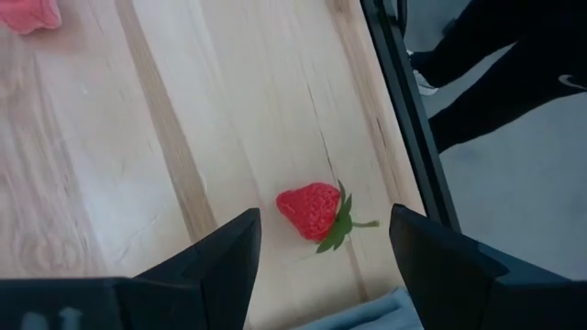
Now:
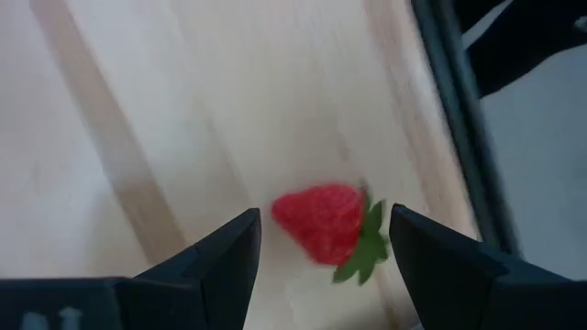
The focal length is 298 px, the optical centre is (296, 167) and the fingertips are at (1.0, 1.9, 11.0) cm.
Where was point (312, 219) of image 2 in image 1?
[303, 207]
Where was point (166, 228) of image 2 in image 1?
[204, 214]
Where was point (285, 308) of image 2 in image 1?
[283, 279]
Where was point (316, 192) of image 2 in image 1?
[308, 189]
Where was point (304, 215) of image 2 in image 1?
[299, 206]
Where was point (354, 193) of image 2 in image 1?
[334, 189]
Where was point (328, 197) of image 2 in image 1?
[316, 192]
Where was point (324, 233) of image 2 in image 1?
[311, 216]
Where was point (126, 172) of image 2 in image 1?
[180, 169]
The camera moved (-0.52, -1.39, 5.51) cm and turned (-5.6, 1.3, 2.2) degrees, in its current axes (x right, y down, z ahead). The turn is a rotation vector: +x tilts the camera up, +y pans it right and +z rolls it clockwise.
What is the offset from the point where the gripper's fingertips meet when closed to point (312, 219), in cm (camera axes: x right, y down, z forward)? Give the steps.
Match in image 1: (303, 207)
Lens distortion: small
With the camera's turn undone = (303, 207) rotated by (5.6, -1.3, -2.2) degrees = (297, 177)
Disparity in y = 177 − 219 = -42 px
Pixels from centre = 177 − 167 = 10 px
Depth = (focal length × move down − pixels from centre × move ahead) / disparity = (298 × (-1.39) − 10 × 5.51) / (-42) = (-414.22 − 55.1) / (-42) = -469.32 / (-42) = 11.2 cm
Right of the camera = (x − centre x) × depth / focal length = (312 − 296) × 11.2 / 298 = 0.6 cm
Down from the camera = (y − centre y) × depth / focal length = (219 − 167) × 11.2 / 298 = 2.0 cm
From the fingertips = (right, down, depth) − fingertips = (0.6, 2.0, 11.2) − (1.0, 1.9, 11.0) = (-0.4, 0.1, 0.2) cm
Between the fingers? yes
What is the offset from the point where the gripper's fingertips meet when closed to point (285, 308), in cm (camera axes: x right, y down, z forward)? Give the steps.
Match in image 1: (283, 279)
Lens distortion: small
With the camera's turn undone = (283, 279) rotated by (5.6, -1.3, -2.2) degrees = (280, 247)
Disparity in y = 247 − 308 = -61 px
Pixels from centre = 247 − 167 = 80 px
Depth = (focal length × move down − pixels from centre × move ahead) / disparity = (298 × (-1.39) − 80 × 5.51) / (-61) = (-414.22 − 440.8) / (-61) = -855.02 / (-61) = 14.0 cm
Right of the camera = (x − centre x) × depth / focal length = (285 − 296) × 14.0 / 298 = -0.5 cm
Down from the camera = (y − centre y) × depth / focal length = (308 − 167) × 14.0 / 298 = 6.6 cm
From the fingertips = (right, down, depth) − fingertips = (-0.5, 6.6, 14.0) − (1.0, 1.9, 11.0) = (-1.5, 4.7, 3.0) cm
Between the fingers? no
